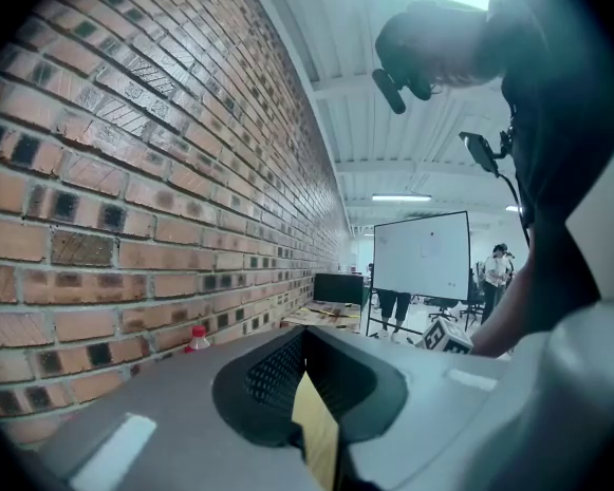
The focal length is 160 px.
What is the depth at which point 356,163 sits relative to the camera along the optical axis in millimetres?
2575

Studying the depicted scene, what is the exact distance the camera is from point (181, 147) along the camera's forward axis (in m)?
0.283

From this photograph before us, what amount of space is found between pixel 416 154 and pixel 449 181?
95.9 cm

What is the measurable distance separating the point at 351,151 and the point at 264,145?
90.40 inches

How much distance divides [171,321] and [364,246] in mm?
3592

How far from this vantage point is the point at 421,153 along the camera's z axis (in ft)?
6.719

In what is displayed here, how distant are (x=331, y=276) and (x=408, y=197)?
245.0cm

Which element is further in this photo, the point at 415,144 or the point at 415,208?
the point at 415,208

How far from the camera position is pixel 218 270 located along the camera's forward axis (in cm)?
42.2

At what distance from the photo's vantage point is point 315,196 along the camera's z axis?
1.365 metres

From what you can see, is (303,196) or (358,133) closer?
(303,196)

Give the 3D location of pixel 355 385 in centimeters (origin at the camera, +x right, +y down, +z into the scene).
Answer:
(2.3, 6.6, 5.7)

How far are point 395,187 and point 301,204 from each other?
285.1 centimetres

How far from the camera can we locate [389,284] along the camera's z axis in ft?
5.265

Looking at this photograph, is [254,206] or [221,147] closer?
[221,147]

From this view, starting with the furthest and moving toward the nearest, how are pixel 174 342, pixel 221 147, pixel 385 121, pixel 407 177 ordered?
pixel 407 177 → pixel 385 121 → pixel 221 147 → pixel 174 342

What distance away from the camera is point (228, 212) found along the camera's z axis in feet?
1.501

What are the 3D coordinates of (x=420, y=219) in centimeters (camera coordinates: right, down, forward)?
(116.5, -28.2, 143.5)

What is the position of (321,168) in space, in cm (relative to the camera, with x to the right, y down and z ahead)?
(15.0, -79.6, 155.3)

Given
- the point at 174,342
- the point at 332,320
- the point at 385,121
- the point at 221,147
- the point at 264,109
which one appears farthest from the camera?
the point at 385,121

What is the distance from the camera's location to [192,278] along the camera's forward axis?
342 millimetres

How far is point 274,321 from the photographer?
0.738m

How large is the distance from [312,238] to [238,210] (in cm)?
85.4
